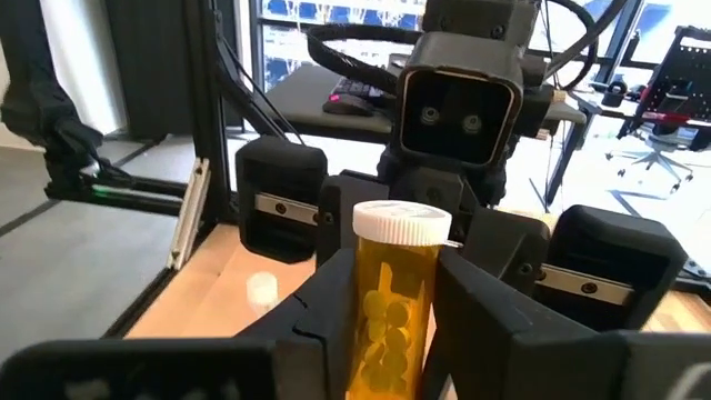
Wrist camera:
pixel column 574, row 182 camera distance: 289.6 centimeters
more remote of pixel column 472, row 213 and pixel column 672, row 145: pixel column 672, row 145
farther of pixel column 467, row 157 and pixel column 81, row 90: pixel column 81, row 90
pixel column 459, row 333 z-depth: 8.0 centimeters
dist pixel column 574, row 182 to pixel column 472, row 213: 321.8 centimeters
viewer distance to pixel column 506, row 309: 6.8 centimeters
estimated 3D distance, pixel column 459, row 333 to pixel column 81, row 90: 305.2 centimeters
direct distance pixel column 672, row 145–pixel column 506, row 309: 390.5 centimeters
